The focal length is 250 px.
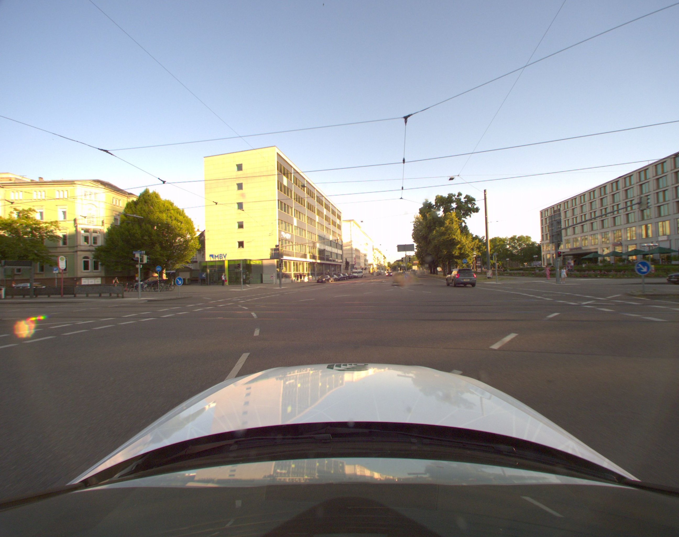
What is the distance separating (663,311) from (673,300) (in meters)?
3.59

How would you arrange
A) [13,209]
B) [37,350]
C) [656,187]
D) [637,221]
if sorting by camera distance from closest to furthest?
[37,350] → [13,209] → [656,187] → [637,221]

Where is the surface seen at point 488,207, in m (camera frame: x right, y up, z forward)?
(19.73, 8.09, 34.71)

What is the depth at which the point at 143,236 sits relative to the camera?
3677 centimetres

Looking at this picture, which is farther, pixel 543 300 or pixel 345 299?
pixel 345 299

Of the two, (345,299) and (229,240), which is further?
(229,240)

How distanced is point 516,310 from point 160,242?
152ft

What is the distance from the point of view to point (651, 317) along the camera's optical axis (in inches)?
266

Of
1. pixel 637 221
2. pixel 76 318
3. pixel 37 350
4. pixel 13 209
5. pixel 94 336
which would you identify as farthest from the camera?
pixel 637 221

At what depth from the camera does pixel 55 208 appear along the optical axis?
38.5 meters

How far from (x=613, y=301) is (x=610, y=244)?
8317 cm

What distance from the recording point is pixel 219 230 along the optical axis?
145 feet

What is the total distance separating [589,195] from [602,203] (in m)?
5.23

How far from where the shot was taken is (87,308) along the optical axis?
1387cm

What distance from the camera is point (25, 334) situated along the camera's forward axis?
7.22 m

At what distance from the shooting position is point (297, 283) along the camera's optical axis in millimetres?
44064

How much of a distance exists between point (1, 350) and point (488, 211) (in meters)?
40.9

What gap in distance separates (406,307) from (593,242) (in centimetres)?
9375

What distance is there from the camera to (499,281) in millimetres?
30104

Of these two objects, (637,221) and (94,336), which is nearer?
(94,336)

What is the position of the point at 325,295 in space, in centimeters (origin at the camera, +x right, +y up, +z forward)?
(-122, -184, 1670)

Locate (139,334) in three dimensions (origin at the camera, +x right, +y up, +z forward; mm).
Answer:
(-5459, -1765, 6769)

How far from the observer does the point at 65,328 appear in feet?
25.9
